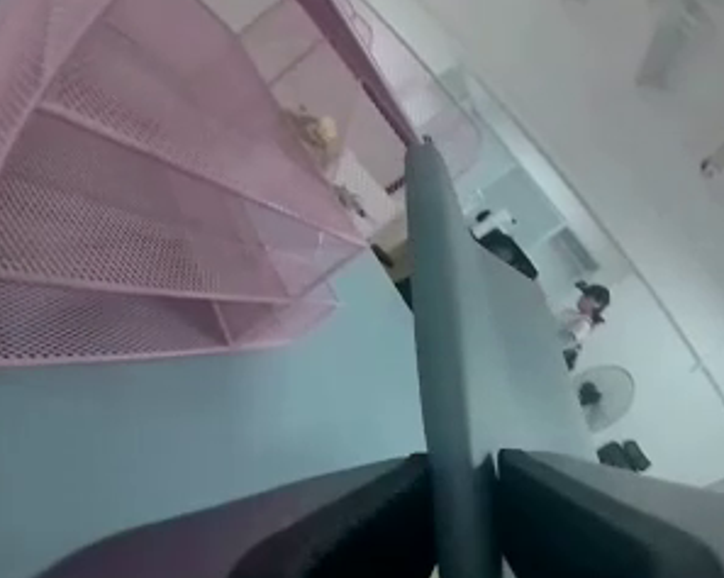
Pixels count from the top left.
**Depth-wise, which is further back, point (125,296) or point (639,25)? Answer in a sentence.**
Between point (125,296) and point (639,25), the greater distance from the camera belongs to point (639,25).

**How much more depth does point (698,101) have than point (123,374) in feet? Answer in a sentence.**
The additional distance from the camera to point (698,101), beyond point (123,374), is 6.3 ft.

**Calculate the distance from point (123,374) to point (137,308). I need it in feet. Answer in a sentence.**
A string stretched from point (123,374) to point (137,308) would measure 0.2 ft.

